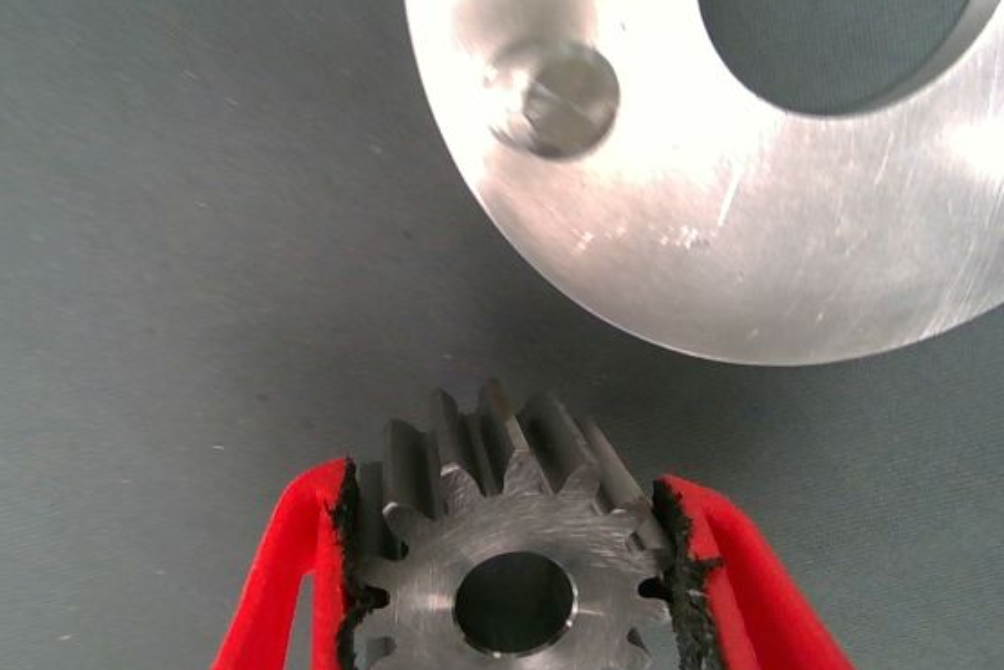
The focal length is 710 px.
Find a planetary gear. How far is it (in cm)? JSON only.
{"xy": [513, 604], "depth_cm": 9.1}
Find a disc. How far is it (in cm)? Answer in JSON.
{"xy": [697, 186], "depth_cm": 11.6}
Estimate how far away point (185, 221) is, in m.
0.12
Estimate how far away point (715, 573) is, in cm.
7.8
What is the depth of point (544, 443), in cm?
9.3
